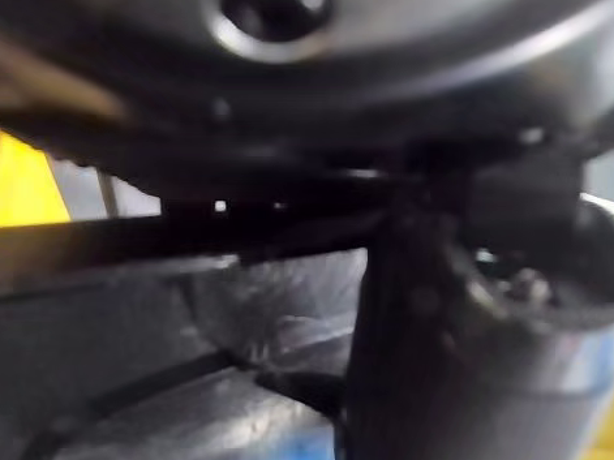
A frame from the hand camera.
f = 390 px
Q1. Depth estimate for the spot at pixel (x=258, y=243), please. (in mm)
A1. 73 mm.

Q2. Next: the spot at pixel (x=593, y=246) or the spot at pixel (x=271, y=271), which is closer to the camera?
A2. The spot at pixel (x=593, y=246).

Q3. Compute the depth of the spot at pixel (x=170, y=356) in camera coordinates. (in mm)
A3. 75 mm.

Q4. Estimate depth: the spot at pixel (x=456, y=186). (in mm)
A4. 52 mm.

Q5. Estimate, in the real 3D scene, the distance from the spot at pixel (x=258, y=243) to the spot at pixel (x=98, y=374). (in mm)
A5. 41 mm.

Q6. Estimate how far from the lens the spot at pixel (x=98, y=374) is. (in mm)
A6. 71 mm.

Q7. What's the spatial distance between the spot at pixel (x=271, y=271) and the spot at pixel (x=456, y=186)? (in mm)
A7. 39 mm.

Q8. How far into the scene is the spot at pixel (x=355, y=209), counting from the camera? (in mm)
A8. 70 mm.

